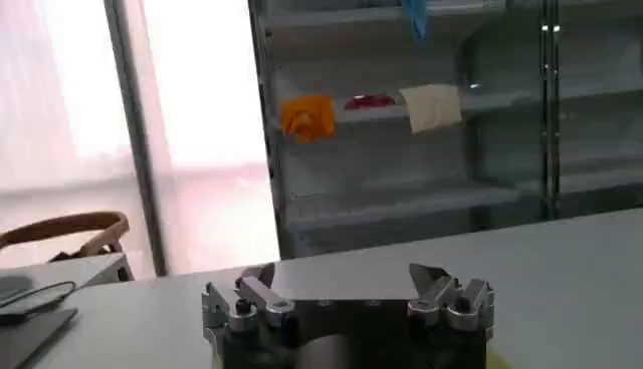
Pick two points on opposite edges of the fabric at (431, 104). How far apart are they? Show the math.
True size ≈ 15.4 cm
Edge pixels: (427, 85), (437, 127)
Apparent size = √((437 − 427)² + (127 − 85)²) = 43 px
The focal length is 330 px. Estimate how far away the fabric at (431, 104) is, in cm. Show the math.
Depth = focal length × true size / apparent size = 330 × 15.4 / 43 = 118.2 cm
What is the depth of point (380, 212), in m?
1.194
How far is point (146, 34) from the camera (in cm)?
161.2
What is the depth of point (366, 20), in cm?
116.7
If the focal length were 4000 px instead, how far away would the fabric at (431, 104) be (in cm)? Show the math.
Depth = focal length × true size / apparent size = 4000 × 15.4 / 43 = 1432.6 cm
